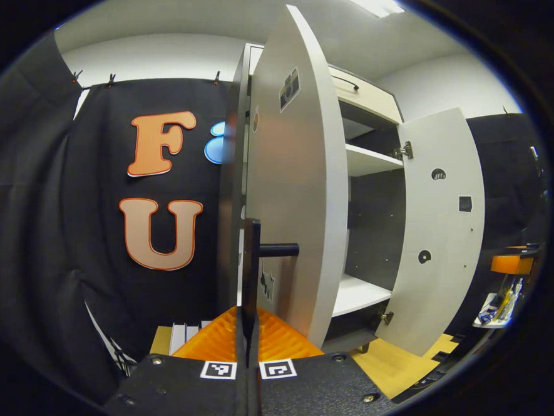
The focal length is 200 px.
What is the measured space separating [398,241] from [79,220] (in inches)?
24.20

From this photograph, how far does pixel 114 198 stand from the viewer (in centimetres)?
30.3

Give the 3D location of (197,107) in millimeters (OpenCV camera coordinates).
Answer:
(-168, -258, 370)

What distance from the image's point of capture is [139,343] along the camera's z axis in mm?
303

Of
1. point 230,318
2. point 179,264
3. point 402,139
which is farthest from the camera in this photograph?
point 179,264

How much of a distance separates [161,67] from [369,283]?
0.76 m

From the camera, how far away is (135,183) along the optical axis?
320mm

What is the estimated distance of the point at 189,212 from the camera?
361mm

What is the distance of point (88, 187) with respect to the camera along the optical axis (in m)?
0.27

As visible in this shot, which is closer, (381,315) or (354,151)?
(354,151)

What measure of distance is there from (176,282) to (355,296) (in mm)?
348

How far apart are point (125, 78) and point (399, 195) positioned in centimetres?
69.1

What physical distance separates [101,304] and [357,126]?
0.69 m

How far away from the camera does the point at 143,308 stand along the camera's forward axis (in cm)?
32.0

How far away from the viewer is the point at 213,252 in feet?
1.25

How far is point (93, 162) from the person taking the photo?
0.906 feet

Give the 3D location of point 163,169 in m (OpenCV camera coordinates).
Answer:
(-0.221, -0.088, 0.341)

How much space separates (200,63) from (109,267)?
0.62m

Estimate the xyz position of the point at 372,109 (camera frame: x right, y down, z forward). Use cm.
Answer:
(15.5, -17.1, 25.2)

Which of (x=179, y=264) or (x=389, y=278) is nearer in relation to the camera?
(x=389, y=278)

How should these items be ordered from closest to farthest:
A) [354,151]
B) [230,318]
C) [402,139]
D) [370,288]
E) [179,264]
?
[230,318], [354,151], [402,139], [370,288], [179,264]

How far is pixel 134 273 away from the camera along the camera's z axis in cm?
31.7

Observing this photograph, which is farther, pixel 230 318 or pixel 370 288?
pixel 370 288
